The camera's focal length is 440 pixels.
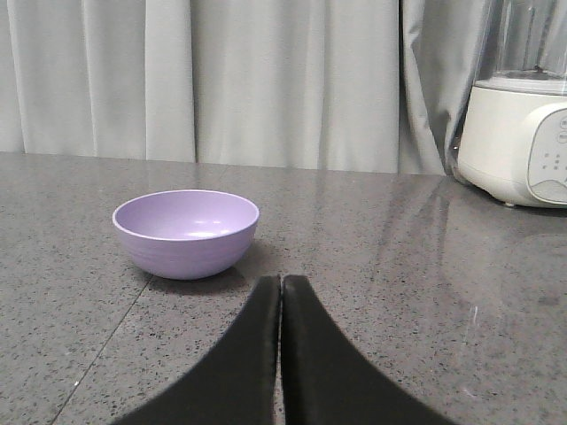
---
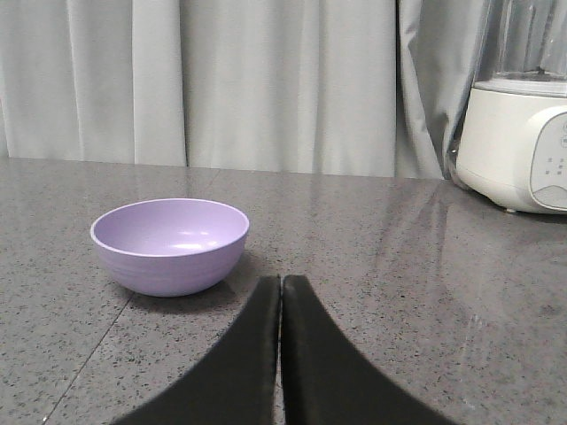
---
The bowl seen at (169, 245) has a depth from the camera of 43.8 cm.
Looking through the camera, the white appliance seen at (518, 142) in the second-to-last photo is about 60.7 cm away.
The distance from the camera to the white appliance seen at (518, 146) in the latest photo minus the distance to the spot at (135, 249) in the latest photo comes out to 16.6 cm.
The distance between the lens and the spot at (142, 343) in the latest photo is 32.3 cm.
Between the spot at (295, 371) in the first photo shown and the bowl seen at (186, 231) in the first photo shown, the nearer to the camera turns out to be the spot at (295, 371) in the first photo shown.
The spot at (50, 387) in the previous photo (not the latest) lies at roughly 27.8 cm from the camera.
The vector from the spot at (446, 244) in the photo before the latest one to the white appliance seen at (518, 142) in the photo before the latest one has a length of 20.6 cm.
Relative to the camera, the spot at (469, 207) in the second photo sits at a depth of 65.5 cm.
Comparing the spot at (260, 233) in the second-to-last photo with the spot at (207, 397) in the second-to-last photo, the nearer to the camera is the spot at (207, 397) in the second-to-last photo.
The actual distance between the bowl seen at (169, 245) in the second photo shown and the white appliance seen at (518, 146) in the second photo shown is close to 46.5 cm.
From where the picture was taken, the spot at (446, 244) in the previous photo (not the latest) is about 51.8 cm away.
